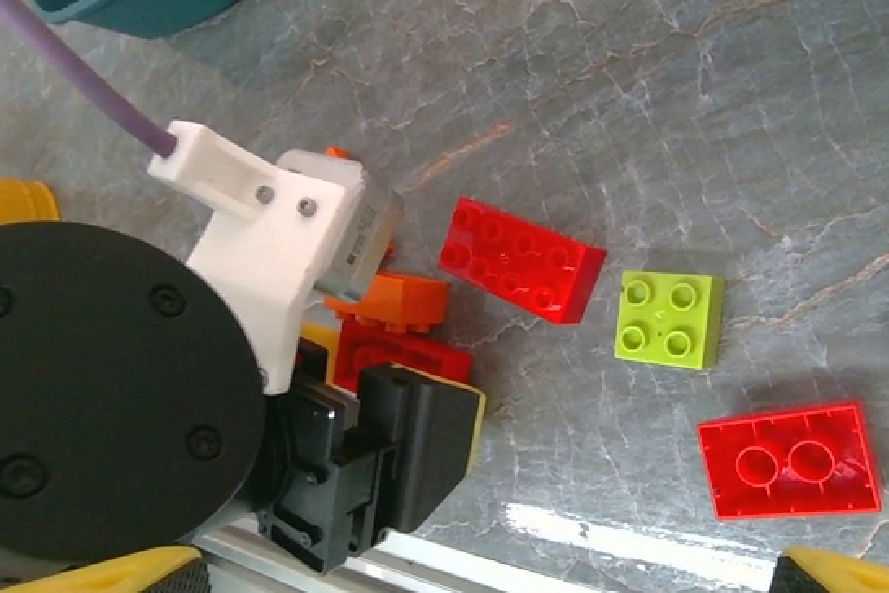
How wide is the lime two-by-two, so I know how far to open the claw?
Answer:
1.4 inches
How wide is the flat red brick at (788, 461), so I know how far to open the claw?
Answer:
1.3 inches
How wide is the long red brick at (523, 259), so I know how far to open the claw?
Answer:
1.2 inches
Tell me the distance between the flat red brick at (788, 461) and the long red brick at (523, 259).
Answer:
4.6 inches
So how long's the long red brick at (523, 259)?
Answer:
2.6 inches
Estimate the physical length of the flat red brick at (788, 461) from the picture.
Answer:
1.9 inches
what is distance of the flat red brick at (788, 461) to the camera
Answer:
7.7 inches
